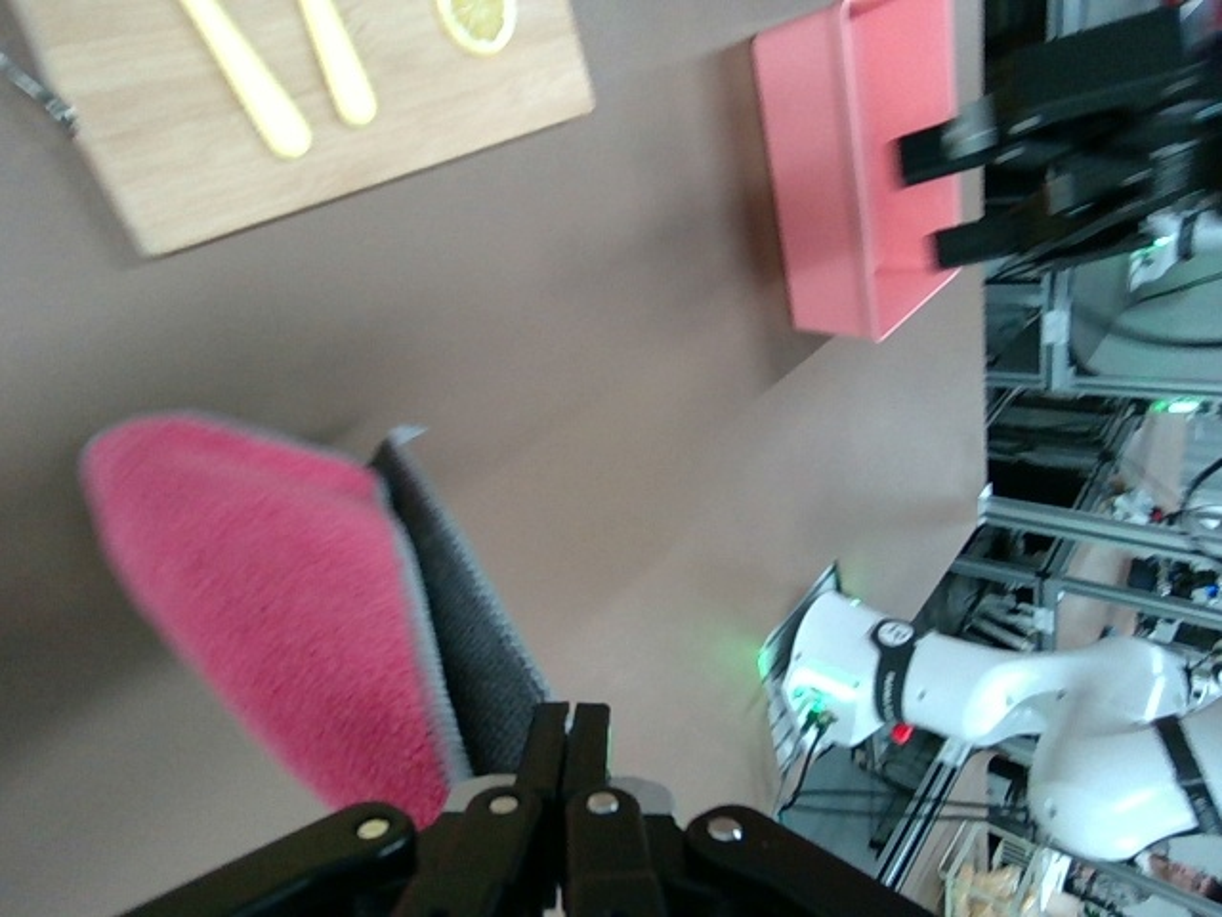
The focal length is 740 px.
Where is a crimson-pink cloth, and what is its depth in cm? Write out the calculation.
Location: (256, 545)
Opposite edges: (209, 681), (387, 513)
Span in the image = √((387 - 209)² + (681 - 513)²) = 245 px
True span ≈ 7.6 cm
Depth = focal length × true span / span in the image = 740 × 7.6 / 245 = 23.0 cm
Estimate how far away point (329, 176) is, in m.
0.435
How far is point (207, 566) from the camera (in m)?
0.248
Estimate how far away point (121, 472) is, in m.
0.301
